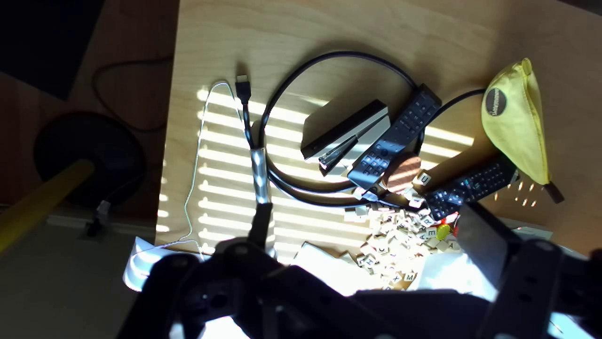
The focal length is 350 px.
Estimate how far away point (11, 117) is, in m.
1.167
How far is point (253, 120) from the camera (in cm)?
50.8
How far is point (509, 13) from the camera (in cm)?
49.8
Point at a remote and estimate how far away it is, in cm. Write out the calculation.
Pixel: (370, 165)
Edges: (355, 184), (433, 93)
Apparent size = √((433 - 355)² + (184 - 93)²) = 120 px
Real size ≈ 17.6 cm
Distance from the camera = focal length · real size / apparent size = 350 · 17.6 / 120 = 51.3 cm
